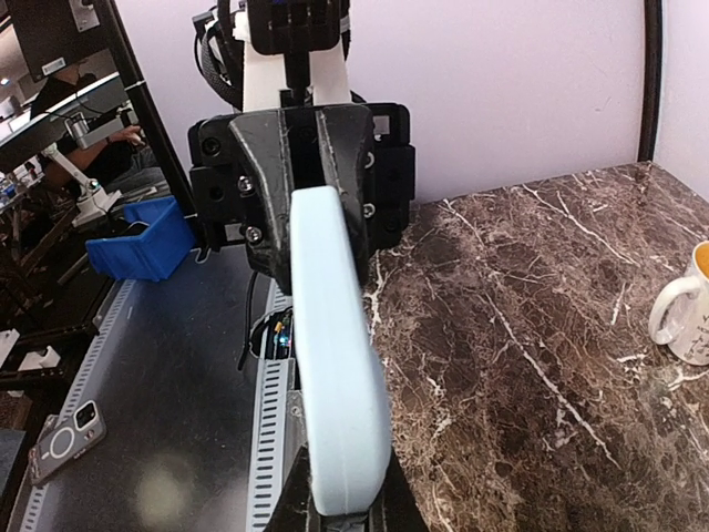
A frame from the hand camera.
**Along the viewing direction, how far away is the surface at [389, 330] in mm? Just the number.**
478

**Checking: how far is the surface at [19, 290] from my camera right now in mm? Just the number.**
2430

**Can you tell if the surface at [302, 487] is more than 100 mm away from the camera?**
No

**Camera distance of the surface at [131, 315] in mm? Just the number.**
637

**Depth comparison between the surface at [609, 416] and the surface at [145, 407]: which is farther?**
surface at [145, 407]

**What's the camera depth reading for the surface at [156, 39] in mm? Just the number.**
517

